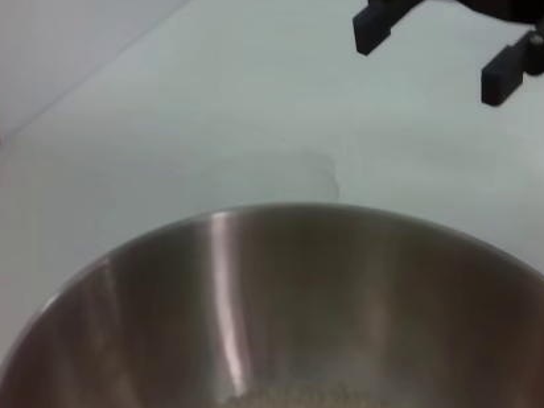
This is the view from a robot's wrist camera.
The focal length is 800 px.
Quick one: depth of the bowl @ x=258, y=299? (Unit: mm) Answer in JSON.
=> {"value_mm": 369}
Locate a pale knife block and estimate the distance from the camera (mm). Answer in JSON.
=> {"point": null, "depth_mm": null}
